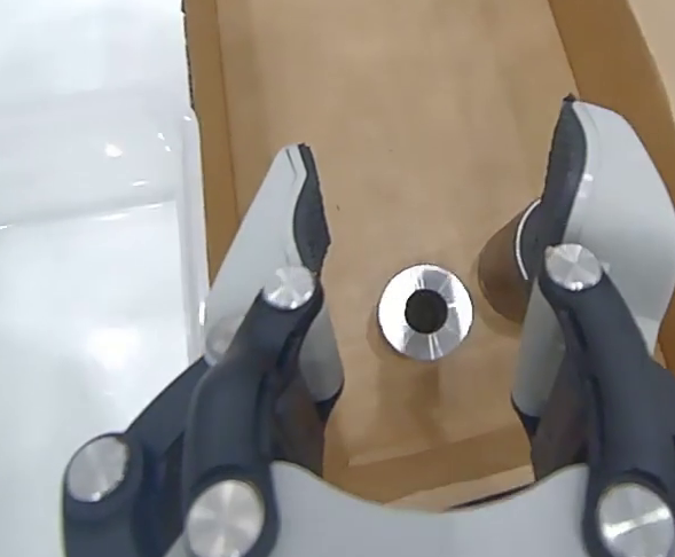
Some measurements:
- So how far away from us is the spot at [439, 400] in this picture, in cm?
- 28.1 centimetres
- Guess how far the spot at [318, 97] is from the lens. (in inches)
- 11.9 inches
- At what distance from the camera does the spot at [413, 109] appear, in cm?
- 29.9 centimetres
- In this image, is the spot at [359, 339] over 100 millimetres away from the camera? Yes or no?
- yes
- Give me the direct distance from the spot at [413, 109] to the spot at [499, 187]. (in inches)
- 2.6 inches
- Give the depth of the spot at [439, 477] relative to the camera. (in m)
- 0.231 metres
